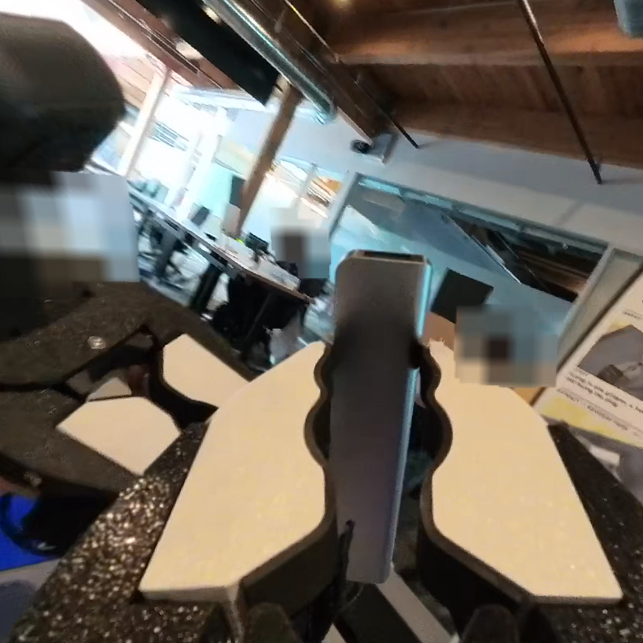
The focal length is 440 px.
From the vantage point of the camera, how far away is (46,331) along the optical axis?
16.2cm

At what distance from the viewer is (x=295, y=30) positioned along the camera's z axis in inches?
209.04

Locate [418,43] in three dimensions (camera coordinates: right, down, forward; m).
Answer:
(0.894, -2.388, 4.147)

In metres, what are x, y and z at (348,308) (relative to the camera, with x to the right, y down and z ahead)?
(0.009, -0.003, 0.132)

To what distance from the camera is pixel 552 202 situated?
4.115 meters

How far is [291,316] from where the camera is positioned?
3.891m

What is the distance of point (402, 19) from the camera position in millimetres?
4410

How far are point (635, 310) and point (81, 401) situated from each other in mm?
530

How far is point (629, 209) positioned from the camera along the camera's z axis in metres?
3.580

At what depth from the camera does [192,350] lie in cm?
19.1

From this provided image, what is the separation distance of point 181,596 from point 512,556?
49 mm

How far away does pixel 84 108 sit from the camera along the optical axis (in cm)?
12.4

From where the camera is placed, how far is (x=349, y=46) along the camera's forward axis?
16.085 feet

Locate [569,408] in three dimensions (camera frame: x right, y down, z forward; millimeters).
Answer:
(264, 94, 425)

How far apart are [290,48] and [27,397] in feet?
18.670

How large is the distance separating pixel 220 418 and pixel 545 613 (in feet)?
0.234
